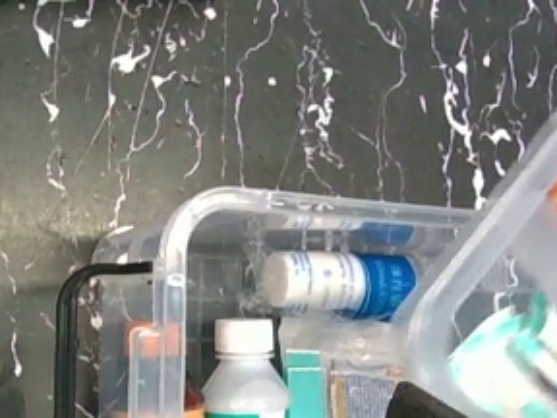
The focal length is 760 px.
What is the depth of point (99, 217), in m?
0.38
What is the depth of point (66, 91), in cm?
37.0
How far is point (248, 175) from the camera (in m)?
0.41
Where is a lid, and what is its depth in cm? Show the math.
Location: (236, 337)
Edge pixels: (215, 337), (273, 337)
Span in the image = 273 - 215 = 58 px
Real span ≈ 2.9 cm
Depth = focal length · real span / span in the image = 760 · 2.9 / 58 = 38.0 cm
